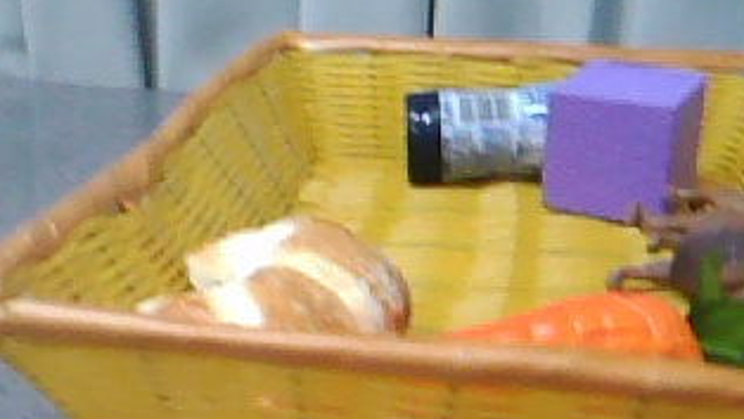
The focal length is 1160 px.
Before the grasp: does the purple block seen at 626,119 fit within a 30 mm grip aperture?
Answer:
no
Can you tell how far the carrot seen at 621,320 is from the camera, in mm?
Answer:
356
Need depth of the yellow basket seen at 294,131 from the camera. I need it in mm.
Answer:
604
